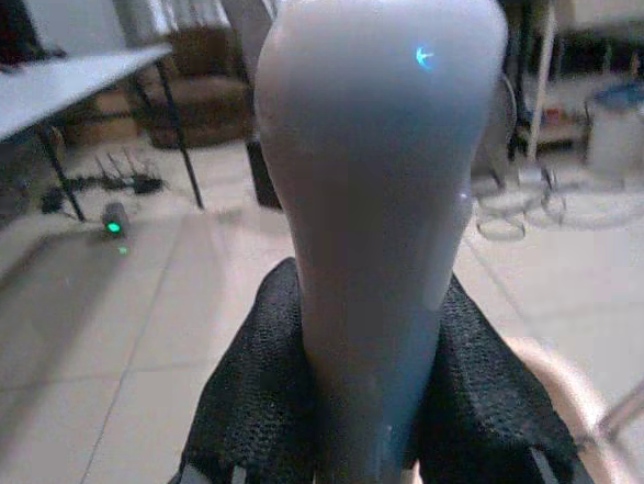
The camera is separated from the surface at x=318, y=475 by 0.071 m.
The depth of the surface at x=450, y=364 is 0.063 m.
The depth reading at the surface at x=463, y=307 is 0.079 m.
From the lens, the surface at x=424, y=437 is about 0.066 m away.
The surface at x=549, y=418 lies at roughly 0.059 m from the camera.
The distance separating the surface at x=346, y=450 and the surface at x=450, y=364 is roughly 0.020 m.
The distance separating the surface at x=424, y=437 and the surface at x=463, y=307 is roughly 0.024 m.
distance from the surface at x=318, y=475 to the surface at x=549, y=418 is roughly 0.036 m
